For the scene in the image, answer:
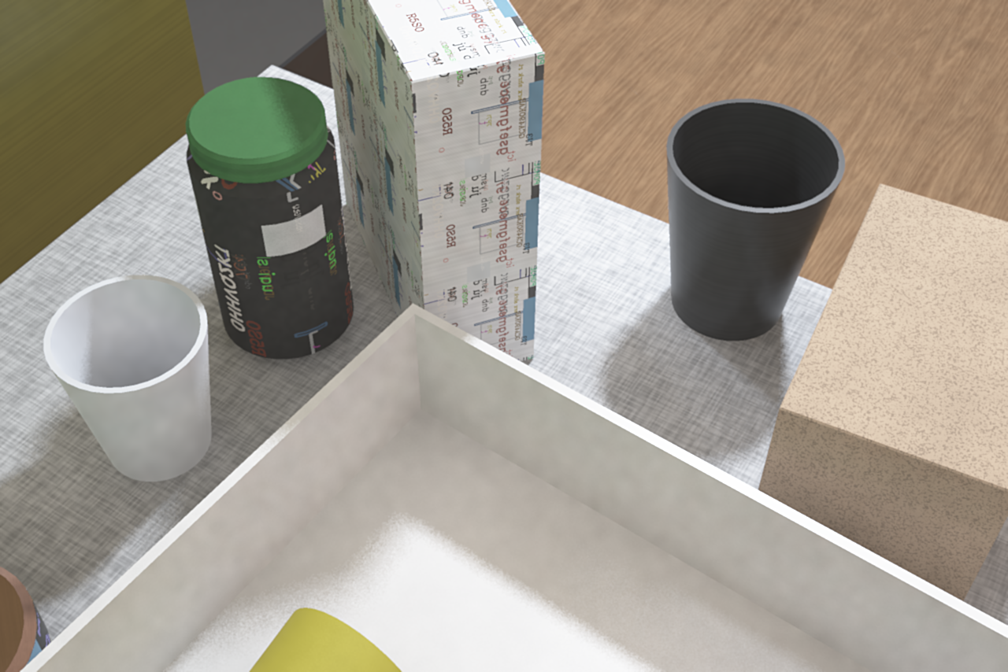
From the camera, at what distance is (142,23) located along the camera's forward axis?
34.01 inches

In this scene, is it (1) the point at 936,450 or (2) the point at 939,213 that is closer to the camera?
(1) the point at 936,450

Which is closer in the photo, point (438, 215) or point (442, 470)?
point (438, 215)

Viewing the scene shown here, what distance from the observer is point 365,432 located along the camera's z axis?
0.623m

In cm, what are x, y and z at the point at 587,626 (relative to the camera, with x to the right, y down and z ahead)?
(3.8, 13.1, 57.9)

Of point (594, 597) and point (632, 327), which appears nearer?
point (594, 597)

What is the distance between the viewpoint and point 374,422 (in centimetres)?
62.6

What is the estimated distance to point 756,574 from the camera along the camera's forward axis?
1.879ft

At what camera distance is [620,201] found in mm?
2158

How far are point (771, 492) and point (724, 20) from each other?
206.8cm

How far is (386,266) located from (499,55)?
0.188 metres

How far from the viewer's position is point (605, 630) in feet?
1.897

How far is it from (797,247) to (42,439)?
1.293 feet

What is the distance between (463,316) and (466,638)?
16.2 centimetres

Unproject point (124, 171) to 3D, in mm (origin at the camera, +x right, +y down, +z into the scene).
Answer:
(-268, -117, 909)

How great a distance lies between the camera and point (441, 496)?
0.627m

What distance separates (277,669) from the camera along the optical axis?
19.30 inches

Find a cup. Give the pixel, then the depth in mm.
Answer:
[132, 352], 641 mm
